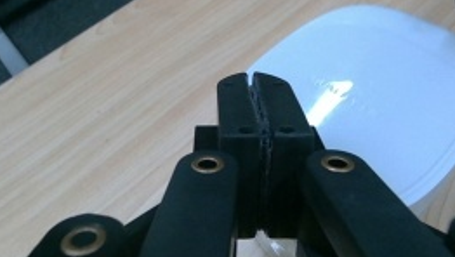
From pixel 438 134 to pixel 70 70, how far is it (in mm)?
302

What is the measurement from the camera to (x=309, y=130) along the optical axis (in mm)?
83

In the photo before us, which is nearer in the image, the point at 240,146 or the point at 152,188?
the point at 240,146

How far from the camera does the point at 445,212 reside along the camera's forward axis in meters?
0.216

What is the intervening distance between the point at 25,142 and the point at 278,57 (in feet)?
0.758

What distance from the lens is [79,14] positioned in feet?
4.877

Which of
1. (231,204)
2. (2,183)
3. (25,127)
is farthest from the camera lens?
(25,127)

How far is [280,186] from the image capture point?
8.5cm

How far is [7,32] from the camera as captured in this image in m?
1.484

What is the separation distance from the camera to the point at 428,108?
0.121 m

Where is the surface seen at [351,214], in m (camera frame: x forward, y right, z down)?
(0.062, 0.020, 0.014)

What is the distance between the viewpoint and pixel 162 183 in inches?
9.95

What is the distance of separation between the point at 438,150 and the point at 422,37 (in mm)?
51

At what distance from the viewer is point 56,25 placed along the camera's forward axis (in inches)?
57.73

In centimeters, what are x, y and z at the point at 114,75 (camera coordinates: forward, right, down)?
(32.0, -9.7, -4.6)

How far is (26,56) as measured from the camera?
1.377 meters

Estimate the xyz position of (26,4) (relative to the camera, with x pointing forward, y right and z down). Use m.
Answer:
(1.583, -0.863, -0.535)

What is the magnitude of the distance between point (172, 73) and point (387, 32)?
199mm

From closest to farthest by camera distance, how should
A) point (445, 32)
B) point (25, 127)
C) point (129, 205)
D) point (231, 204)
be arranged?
point (231, 204)
point (445, 32)
point (129, 205)
point (25, 127)

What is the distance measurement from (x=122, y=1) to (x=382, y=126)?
1544 millimetres

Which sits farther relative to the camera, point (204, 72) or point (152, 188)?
point (204, 72)

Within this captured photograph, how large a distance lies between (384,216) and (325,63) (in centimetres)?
8.9
